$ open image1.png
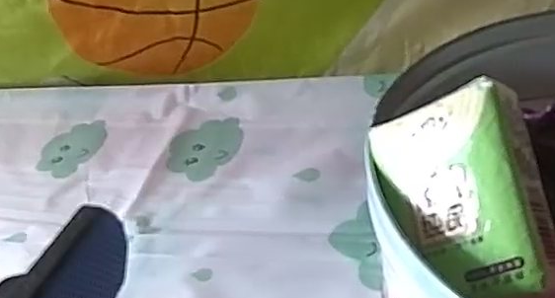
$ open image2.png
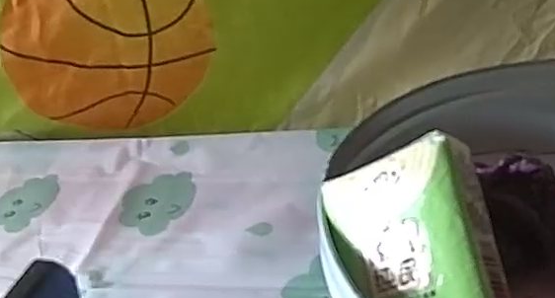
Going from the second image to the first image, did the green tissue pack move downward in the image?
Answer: no
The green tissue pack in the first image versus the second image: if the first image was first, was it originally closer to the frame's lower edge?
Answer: no
